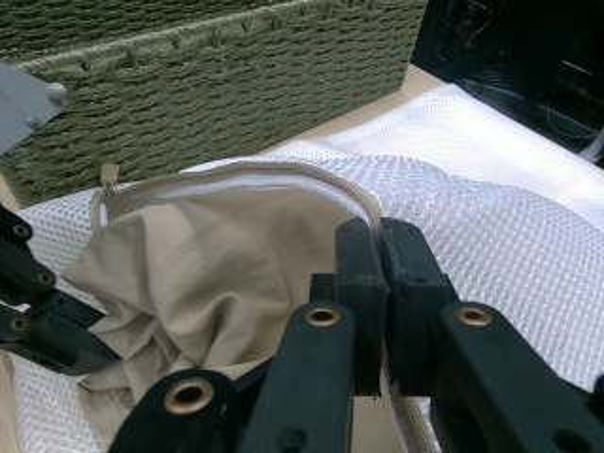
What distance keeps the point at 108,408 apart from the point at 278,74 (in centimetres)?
24.8

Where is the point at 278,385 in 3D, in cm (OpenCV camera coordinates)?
(-0.3, 2.2, 5.7)

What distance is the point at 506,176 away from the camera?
0.36m

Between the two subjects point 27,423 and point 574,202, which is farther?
point 574,202

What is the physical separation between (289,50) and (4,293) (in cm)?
23.9

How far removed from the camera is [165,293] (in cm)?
16.9

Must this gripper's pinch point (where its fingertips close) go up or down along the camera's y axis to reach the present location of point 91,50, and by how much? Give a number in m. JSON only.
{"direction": "up", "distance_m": 0.102}

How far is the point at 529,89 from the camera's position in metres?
1.75

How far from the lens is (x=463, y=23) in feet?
5.40

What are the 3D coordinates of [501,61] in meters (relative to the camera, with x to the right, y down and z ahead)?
(0.906, -0.752, 1.782)

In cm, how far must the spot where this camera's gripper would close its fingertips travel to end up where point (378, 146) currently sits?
28.2

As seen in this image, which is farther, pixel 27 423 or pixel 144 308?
pixel 27 423

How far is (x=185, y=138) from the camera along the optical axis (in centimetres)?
30.4

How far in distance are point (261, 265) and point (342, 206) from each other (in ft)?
0.15

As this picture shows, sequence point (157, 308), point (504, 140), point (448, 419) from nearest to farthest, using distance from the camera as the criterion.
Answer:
point (448, 419)
point (157, 308)
point (504, 140)

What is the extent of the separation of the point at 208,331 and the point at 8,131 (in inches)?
3.85

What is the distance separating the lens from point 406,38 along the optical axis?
401mm

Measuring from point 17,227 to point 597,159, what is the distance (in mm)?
1765

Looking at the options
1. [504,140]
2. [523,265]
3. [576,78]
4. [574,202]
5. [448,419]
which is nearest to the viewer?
[448,419]

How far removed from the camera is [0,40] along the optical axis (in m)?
0.41

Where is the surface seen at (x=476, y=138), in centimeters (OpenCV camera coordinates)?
(17.4, -8.8, 39.4)

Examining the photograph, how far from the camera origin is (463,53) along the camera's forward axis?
1.67m

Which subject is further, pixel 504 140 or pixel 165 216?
pixel 504 140

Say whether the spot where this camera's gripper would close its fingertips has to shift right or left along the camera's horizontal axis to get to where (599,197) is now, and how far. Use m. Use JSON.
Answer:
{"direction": "right", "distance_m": 0.251}

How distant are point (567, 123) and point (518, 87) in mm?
283

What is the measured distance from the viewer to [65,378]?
0.22m

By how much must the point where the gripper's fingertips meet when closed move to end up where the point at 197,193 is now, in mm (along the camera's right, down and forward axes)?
(-63, -22, 66)
